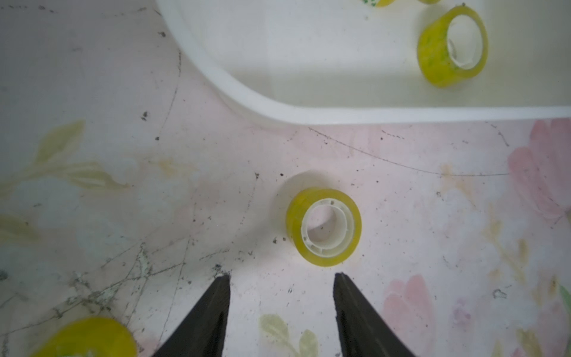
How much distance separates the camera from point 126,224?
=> 0.11 metres.
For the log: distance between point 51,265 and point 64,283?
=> 0.01 metres.
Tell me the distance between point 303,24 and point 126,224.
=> 0.16 metres.
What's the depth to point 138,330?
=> 0.12 metres.
